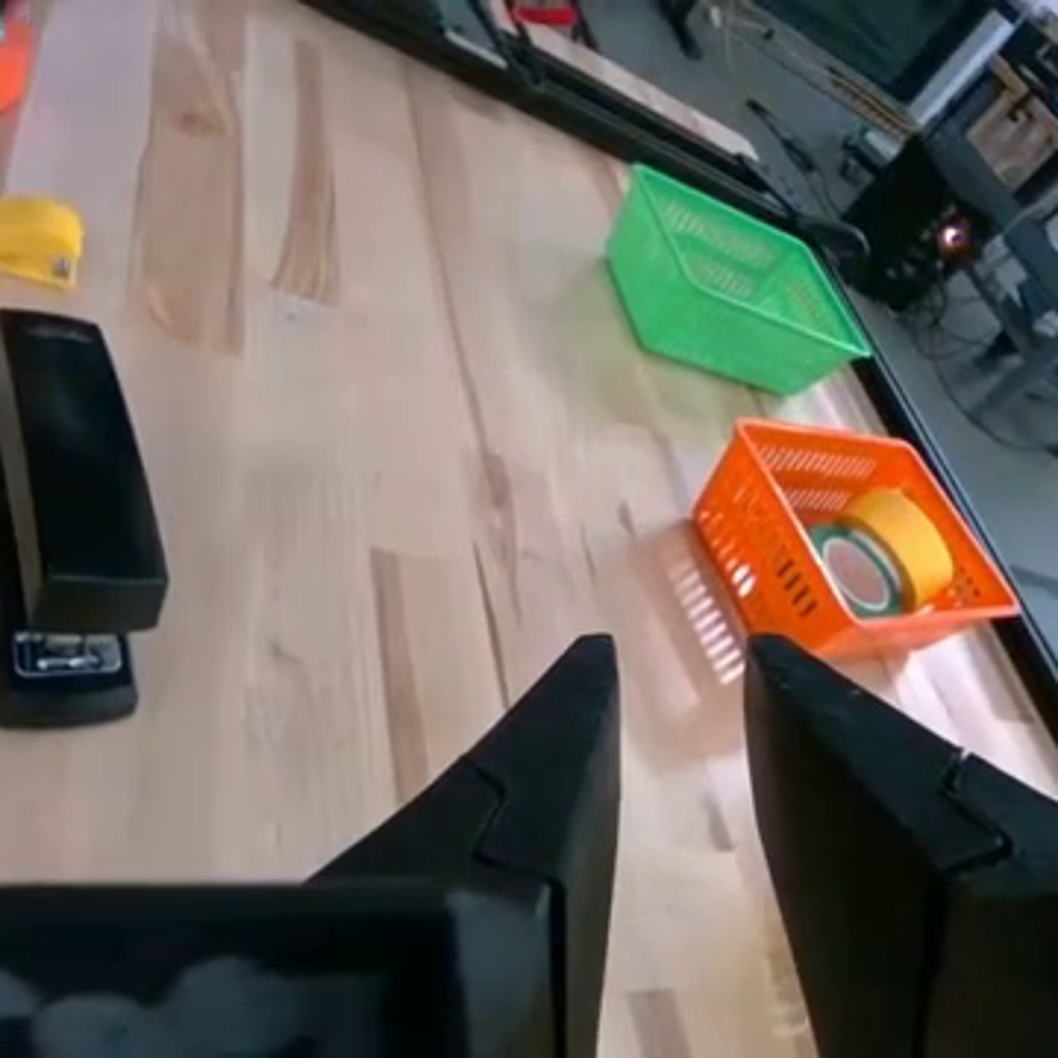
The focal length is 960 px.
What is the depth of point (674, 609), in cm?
42.0
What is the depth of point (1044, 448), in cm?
365.9
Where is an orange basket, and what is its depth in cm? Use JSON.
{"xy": [783, 589], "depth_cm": 41.8}
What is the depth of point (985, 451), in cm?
332.1
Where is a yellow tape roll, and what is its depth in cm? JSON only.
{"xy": [883, 512], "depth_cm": 48.1}
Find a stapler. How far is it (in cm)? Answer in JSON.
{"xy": [72, 559], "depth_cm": 21.8}
